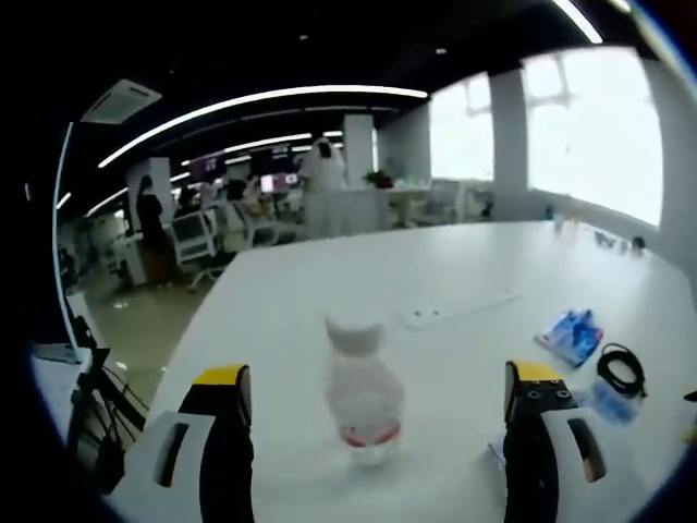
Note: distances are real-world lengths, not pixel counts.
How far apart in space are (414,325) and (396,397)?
0.255 metres

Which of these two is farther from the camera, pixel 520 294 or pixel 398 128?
pixel 398 128

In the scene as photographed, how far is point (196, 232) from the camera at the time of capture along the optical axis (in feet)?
6.340

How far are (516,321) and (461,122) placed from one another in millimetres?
3865

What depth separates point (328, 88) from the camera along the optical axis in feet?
9.818

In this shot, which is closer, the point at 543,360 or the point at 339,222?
the point at 543,360

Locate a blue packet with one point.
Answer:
[571,333]

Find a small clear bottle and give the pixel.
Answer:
[363, 390]

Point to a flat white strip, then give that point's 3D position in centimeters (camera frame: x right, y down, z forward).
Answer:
[460,309], at (16.8, 8.0, 41.3)

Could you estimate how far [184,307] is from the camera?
188.6 cm

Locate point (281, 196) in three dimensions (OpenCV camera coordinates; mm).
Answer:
(-1251, -985, 2930)

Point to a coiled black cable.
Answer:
[619, 368]

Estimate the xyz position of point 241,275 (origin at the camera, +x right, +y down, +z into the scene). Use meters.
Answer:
(-0.390, 0.022, 0.613)

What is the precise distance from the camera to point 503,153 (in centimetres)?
244.6

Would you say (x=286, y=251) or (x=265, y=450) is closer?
(x=265, y=450)

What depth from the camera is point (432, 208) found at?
3.028m

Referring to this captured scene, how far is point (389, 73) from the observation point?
301.9 centimetres

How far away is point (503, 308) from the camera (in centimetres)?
40.0

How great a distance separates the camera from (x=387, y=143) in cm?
580.9

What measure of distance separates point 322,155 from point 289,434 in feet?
8.088

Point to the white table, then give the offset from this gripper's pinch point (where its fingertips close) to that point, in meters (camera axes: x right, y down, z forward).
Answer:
(327, 294), offset (-0.094, 0.008, 0.372)

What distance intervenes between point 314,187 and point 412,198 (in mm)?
1558
